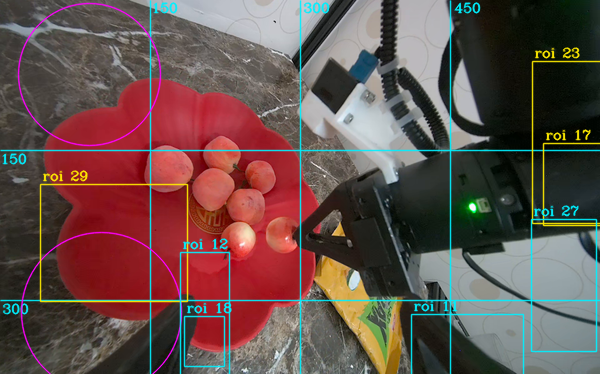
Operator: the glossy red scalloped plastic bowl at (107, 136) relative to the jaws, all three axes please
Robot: It needs 6 inches left, 2 inches up and 4 inches forward.
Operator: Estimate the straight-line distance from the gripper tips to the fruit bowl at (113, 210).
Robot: Around 6 inches, I'd say.
